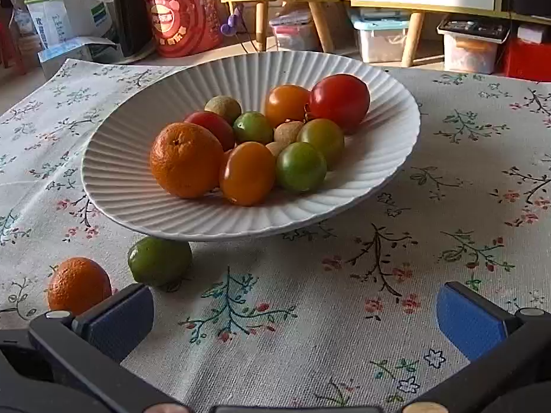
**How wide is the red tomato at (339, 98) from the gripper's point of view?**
3.5 centimeters

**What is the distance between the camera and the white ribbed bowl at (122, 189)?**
23.4 centimeters

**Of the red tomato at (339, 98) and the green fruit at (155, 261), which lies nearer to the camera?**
the green fruit

